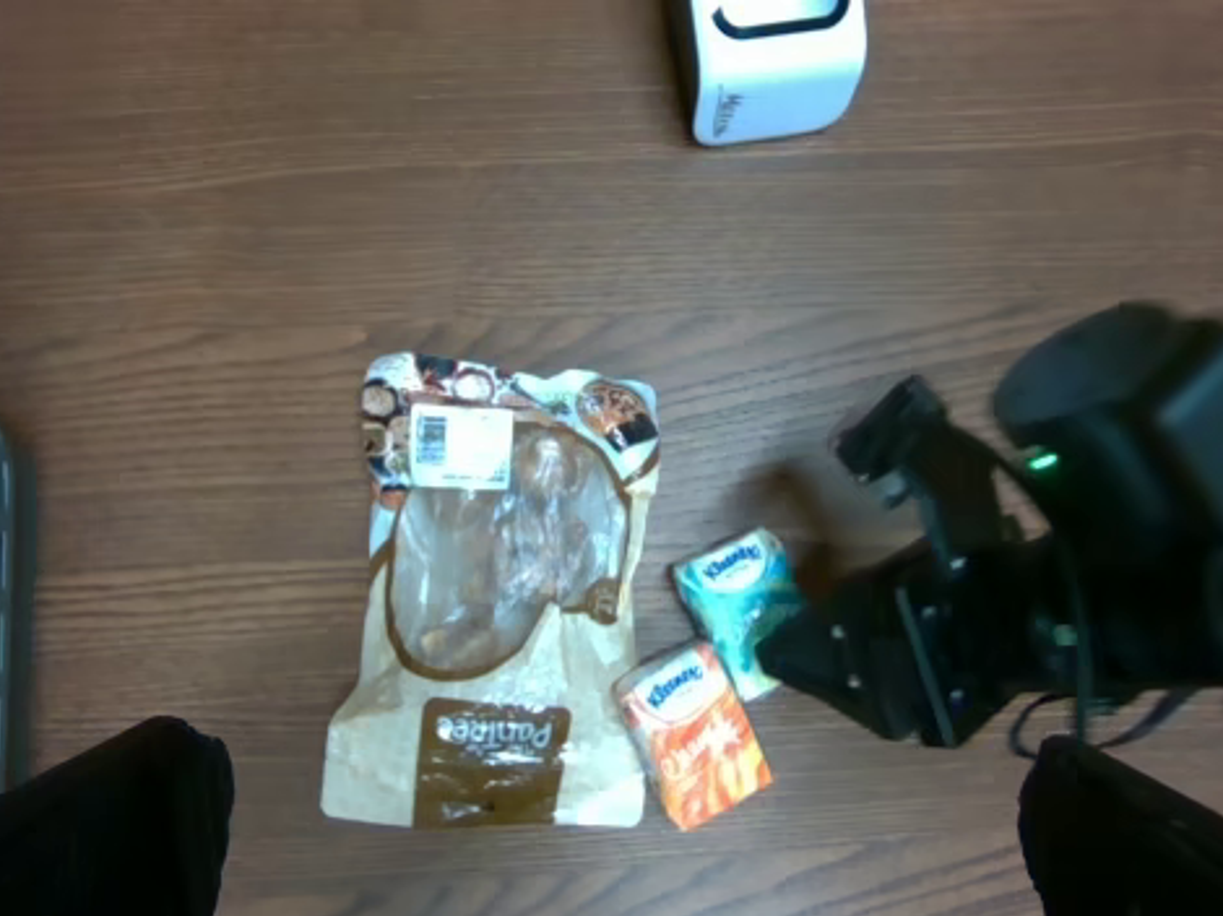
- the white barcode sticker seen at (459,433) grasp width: 4.7 centimeters
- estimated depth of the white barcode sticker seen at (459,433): 41.0 centimeters
